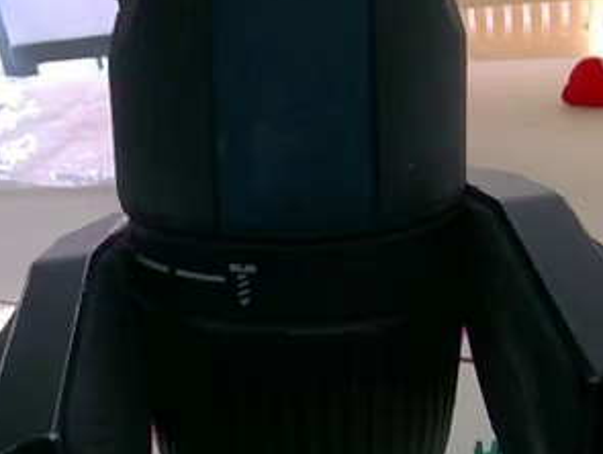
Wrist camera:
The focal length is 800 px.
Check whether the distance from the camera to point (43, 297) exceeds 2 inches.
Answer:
Yes
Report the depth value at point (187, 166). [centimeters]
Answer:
7.5 centimeters
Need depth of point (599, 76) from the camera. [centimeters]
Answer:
51.0 centimeters
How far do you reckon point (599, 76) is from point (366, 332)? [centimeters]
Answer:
47.7 centimeters
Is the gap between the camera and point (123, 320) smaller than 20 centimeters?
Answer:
Yes
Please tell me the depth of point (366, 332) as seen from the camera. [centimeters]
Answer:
7.9 centimeters
